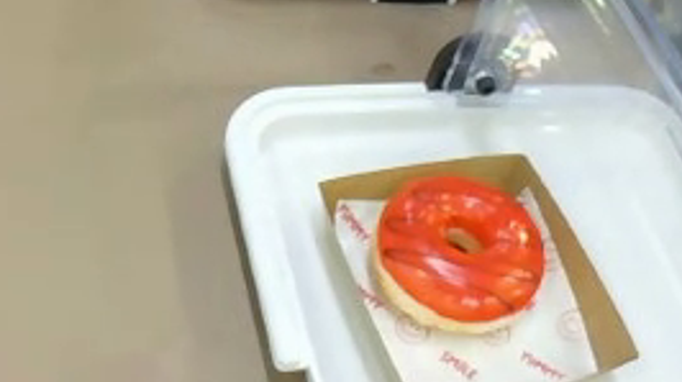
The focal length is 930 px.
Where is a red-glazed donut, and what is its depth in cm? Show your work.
Position in the image: (460, 257)
Edge pixels: (375, 255), (544, 255)
Size in the image = 544 − 375 = 169 px
Physical size ≈ 9.0 cm
Distance = focal length × physical size ÷ size in the image = 930 × 9.0 ÷ 169 = 49.5 cm
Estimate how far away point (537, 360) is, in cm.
47.9
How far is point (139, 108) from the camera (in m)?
0.530
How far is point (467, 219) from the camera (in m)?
0.484
